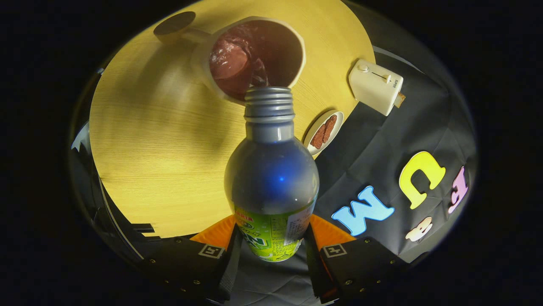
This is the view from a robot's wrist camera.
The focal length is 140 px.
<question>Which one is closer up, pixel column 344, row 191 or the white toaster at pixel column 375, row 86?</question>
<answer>the white toaster at pixel column 375, row 86</answer>
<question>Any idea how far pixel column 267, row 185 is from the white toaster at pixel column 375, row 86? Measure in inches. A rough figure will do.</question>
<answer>17 inches</answer>
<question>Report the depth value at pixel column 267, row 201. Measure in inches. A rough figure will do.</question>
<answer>3 inches</answer>
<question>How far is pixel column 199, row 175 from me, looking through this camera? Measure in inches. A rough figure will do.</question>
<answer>11 inches</answer>
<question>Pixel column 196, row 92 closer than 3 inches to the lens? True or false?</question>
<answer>false</answer>
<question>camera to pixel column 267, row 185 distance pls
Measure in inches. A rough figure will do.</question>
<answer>3 inches</answer>
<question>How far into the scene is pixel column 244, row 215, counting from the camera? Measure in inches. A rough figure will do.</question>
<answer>3 inches</answer>
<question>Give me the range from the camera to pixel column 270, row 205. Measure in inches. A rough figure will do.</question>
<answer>3 inches</answer>
